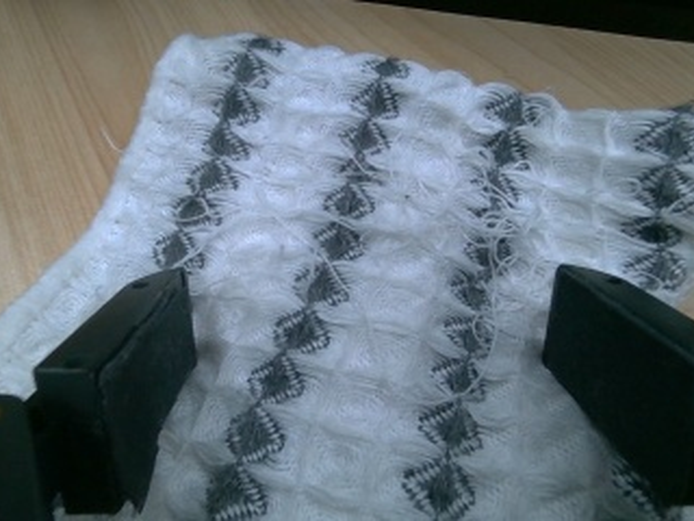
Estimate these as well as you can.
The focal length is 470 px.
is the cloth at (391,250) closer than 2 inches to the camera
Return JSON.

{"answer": false}

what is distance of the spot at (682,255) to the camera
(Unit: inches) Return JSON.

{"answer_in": 4.1}

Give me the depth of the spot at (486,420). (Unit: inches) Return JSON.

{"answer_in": 3.3}

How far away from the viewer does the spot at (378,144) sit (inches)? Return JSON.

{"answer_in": 4.4}

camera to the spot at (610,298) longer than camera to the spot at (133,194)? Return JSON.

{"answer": false}

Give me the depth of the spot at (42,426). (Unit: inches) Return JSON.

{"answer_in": 2.2}

